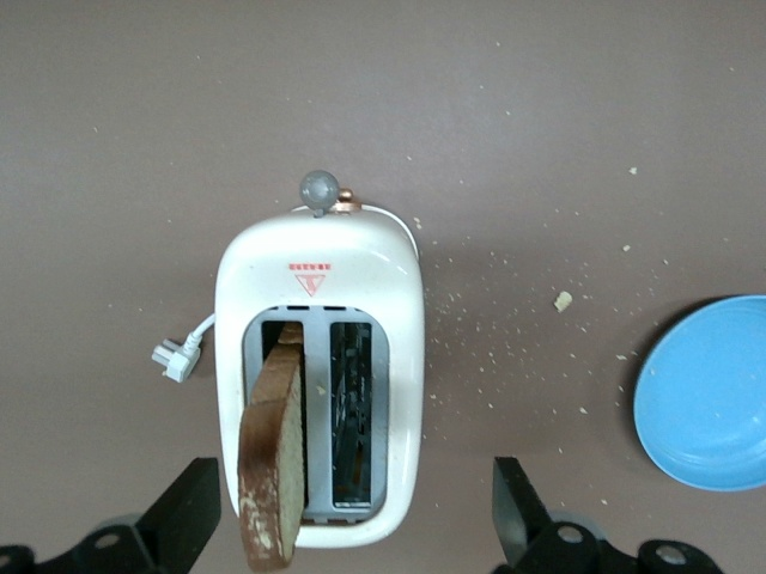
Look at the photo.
The lateral offset of the toaster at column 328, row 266 from the gripper fingertips is 23 millimeters left.
You point straight at the grey knob after moving 30 millimeters left and 114 millimeters up.
For the fingertips to be even with the grey knob, the arm must advance 123 millimeters.
Moving straight along its axis, the tool tip reaches the level of the toaster after 109 millimeters.
